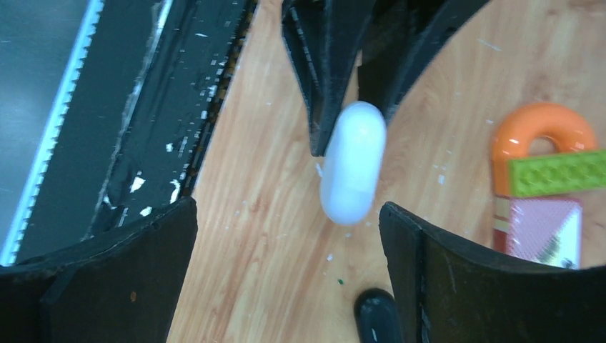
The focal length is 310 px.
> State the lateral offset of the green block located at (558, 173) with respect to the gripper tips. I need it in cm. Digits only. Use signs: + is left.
-22.1
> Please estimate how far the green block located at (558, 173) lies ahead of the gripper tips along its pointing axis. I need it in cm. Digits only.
7.9
